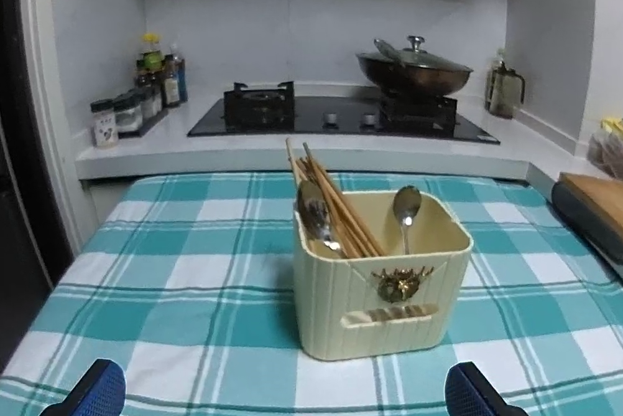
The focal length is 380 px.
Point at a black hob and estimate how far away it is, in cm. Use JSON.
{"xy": [246, 111], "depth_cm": 91.3}
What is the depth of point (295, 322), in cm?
42.3
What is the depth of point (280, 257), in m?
0.53
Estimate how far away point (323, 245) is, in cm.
38.5
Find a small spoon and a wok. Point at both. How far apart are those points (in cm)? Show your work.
Small spoon: pixel (311, 206), depth ≈ 37.5 cm
Wok: pixel (411, 71), depth ≈ 79.9 cm
Offset in the image plane ≈ 47.5 cm
Depth offset = 79.9 − 37.5 = 42.4 cm
Straight-line distance = √(offset in the image plane² + depth offset²) = √(47.5² + 42.4²) = 63.7 cm
